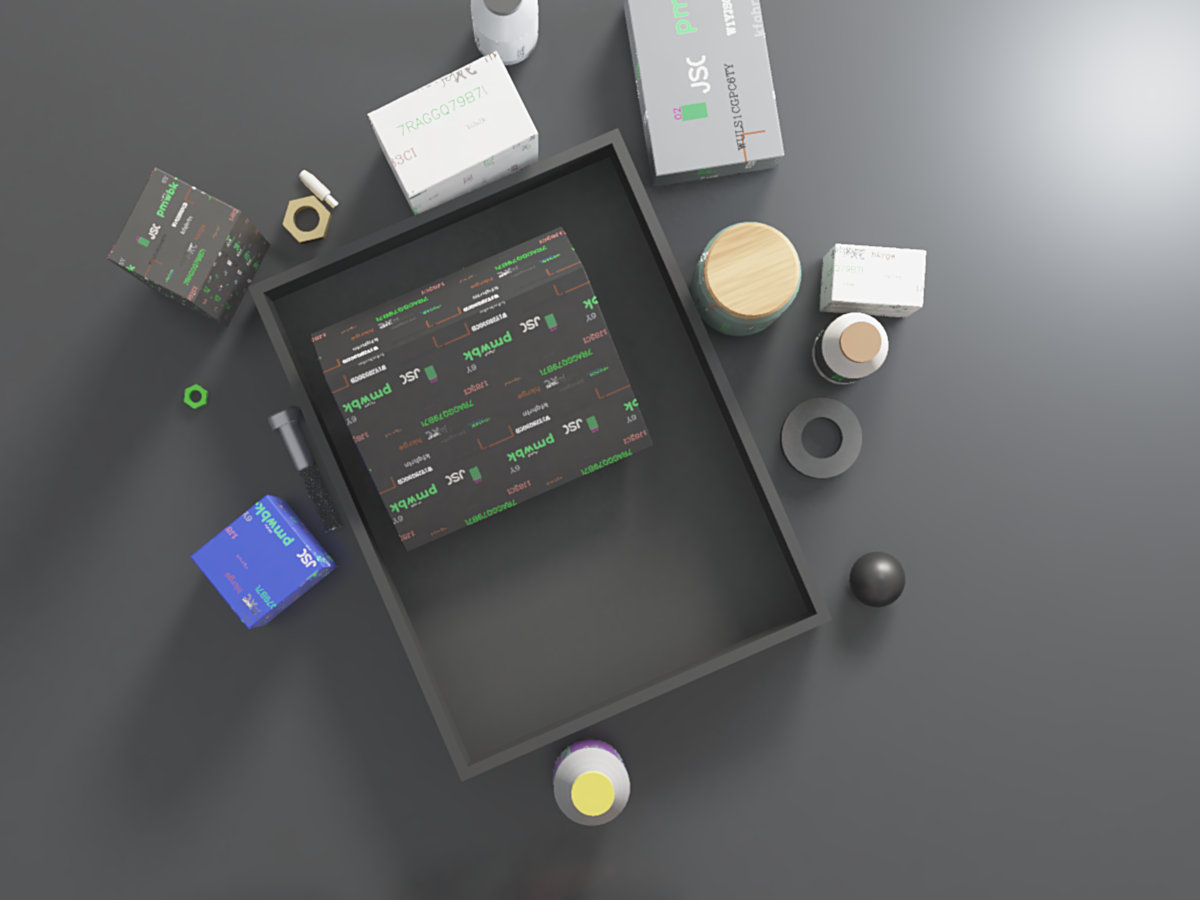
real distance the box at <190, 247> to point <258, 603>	0.27 m.
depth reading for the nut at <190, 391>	2.09 m.
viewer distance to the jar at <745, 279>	1.97 m.
